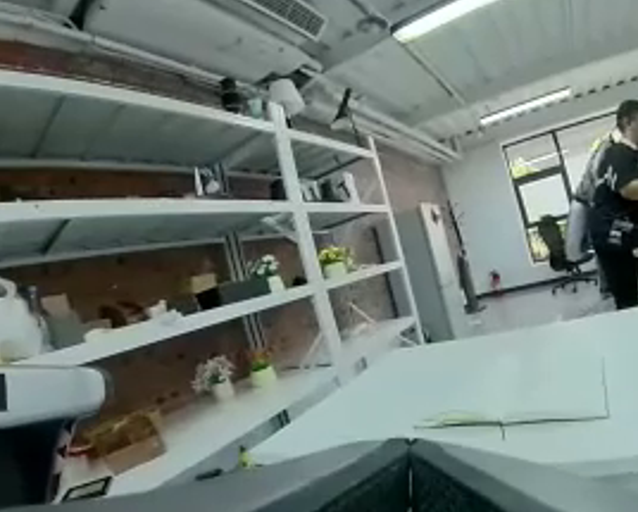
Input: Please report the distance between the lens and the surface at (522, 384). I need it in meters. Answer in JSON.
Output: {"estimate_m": 0.52}
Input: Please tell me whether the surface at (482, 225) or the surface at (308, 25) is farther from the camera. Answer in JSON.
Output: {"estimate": "surface at (482, 225)"}
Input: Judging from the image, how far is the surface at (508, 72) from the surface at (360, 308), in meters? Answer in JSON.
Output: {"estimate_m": 3.22}
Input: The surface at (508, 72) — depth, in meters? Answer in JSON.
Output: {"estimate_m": 3.57}
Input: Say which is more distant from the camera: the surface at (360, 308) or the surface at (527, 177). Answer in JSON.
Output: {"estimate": "surface at (527, 177)"}
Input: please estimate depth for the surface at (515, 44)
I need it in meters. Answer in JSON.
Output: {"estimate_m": 2.97}
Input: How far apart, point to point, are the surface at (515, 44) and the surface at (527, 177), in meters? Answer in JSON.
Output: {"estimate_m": 2.33}
